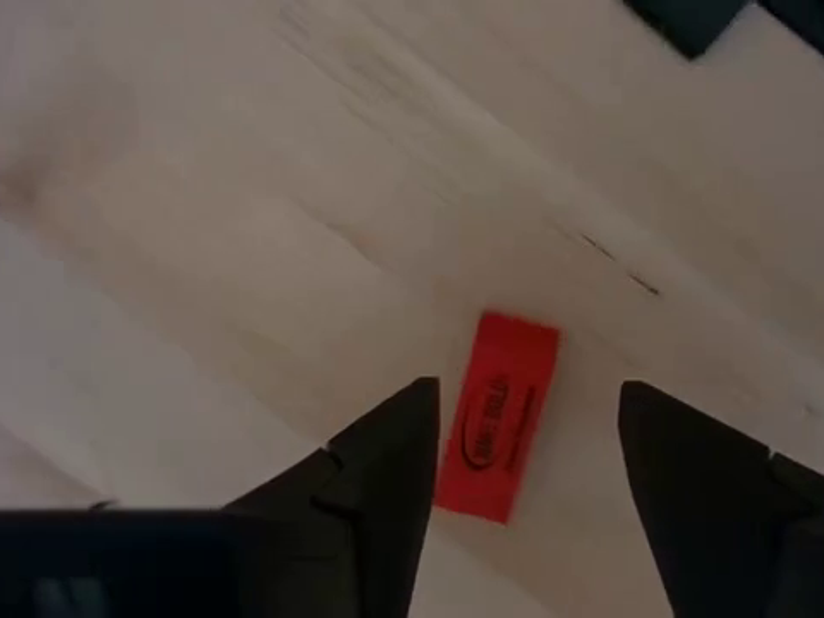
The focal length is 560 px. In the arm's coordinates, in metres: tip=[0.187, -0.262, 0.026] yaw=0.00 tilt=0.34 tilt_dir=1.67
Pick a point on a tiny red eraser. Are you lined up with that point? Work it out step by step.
Tiny red eraser: at (507, 383)
Where the gripper would land: (534, 390)
Offset right in the picture ~ -0.007 m
Offset up in the picture ~ 0.002 m
Picture right, in the arm's axes = (cos(yaw), sin(yaw)) = (cos(0.00), sin(0.00)) = (1.000, 0.000)
Picture up, in the arm's axes = (-sin(yaw), cos(yaw)) = (0.000, 1.000)
Move = offset right * picture right + offset up * picture up = -0.007 * (1.000, 0.000) + 0.002 * (0.000, 1.000) = (-0.007, 0.002) m
Goal = tip + move = (0.187, -0.262) + (-0.007, 0.002) = (0.180, -0.260) m
Distance to move = sqrt((-0.007)**2 + 0.002**2) = 0.007 m
Lined up (within 0.02 m)? 0.007 < 0.02, so yes
